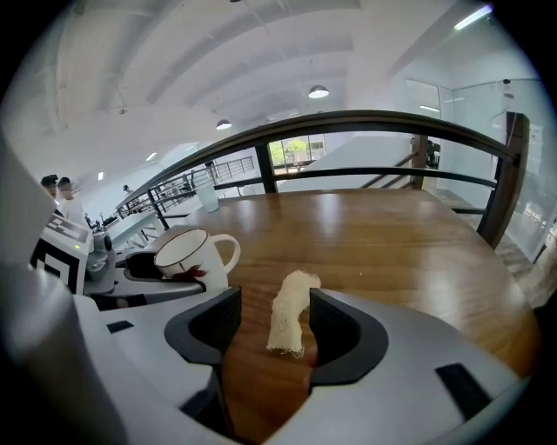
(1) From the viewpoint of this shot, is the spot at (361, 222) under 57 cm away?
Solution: yes
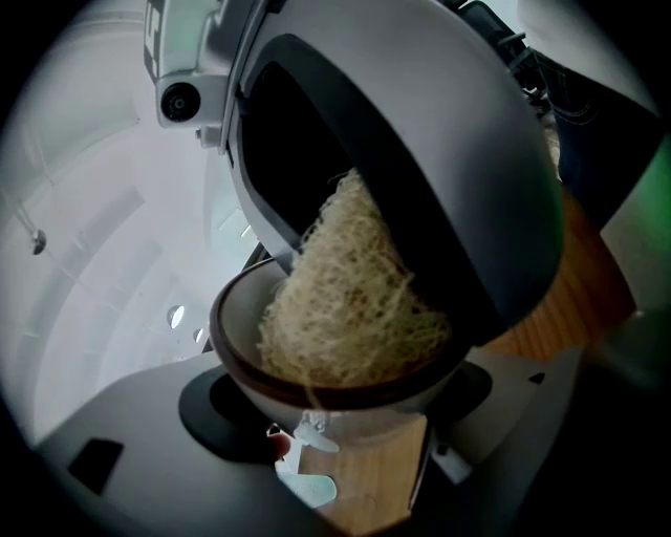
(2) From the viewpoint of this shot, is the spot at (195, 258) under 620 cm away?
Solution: yes
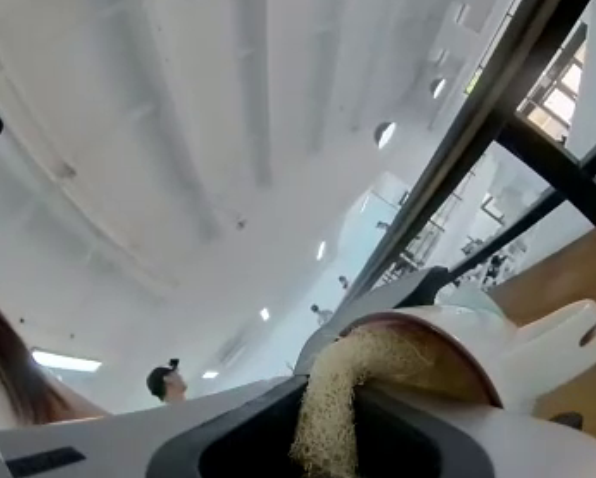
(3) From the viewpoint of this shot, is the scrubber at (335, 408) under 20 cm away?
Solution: yes
